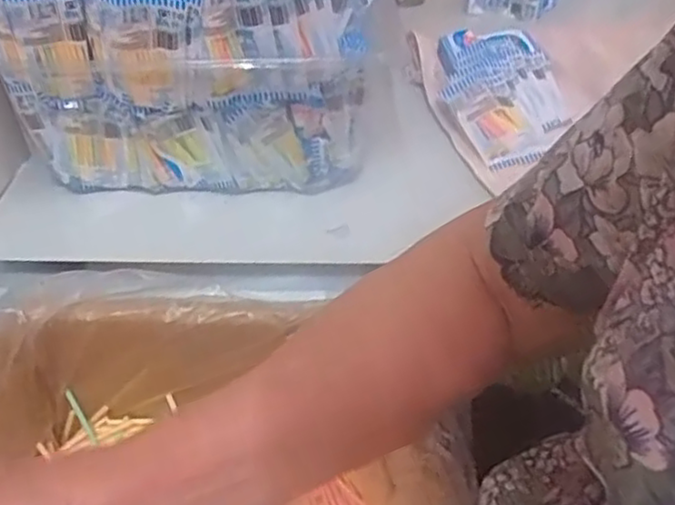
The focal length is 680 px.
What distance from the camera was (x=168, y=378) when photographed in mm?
470

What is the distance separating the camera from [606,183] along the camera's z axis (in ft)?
0.902

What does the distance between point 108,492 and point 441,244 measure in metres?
0.198

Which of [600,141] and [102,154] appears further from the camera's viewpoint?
[102,154]

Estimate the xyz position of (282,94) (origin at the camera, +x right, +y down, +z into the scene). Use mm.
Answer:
(-44, -124, 526)

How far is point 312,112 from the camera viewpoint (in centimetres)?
53.8

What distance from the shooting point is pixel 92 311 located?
0.444 metres

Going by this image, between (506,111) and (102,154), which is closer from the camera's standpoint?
(102,154)

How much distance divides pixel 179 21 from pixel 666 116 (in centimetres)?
34.0

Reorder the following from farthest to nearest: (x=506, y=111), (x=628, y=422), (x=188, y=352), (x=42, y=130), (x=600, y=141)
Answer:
(x=506, y=111)
(x=42, y=130)
(x=188, y=352)
(x=600, y=141)
(x=628, y=422)

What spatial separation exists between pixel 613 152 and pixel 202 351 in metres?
0.289

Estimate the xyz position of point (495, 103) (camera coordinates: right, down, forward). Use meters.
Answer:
(0.146, -0.141, 0.654)

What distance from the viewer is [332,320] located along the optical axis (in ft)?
1.092

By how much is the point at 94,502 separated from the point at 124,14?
1.092ft

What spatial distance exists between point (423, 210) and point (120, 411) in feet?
1.394

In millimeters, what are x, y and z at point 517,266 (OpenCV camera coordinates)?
(80, 6, 320)

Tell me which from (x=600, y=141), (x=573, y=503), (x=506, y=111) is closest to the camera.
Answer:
(x=600, y=141)

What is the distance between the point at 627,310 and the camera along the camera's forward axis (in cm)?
25.6

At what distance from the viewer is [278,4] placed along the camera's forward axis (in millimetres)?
476

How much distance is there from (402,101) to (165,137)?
0.930 feet

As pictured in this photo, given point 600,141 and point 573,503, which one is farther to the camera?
point 573,503

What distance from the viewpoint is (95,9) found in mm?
466

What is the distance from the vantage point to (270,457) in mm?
306
